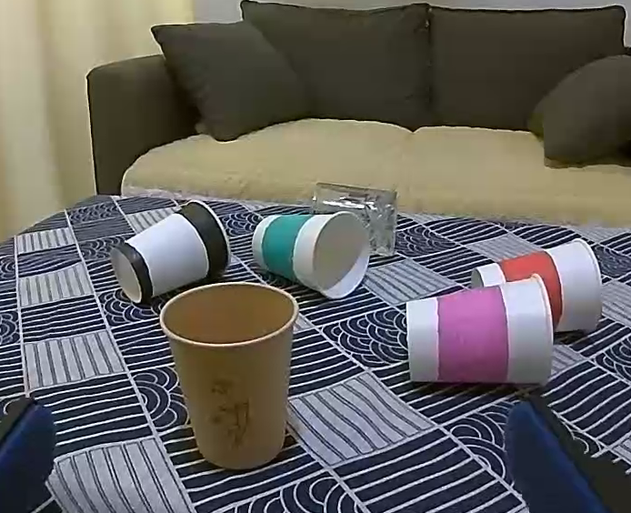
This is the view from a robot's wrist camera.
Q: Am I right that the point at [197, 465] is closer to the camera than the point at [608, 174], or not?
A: Yes
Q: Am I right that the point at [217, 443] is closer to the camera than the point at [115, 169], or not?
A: Yes
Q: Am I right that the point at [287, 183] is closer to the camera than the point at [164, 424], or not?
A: No
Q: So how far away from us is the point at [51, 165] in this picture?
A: I'd say 50.5 inches.
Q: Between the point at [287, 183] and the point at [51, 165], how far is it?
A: Close to 26.0 inches.
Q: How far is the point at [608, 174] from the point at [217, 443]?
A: Around 37.3 inches.
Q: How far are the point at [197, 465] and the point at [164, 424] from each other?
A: About 1.7 inches, straight-line.
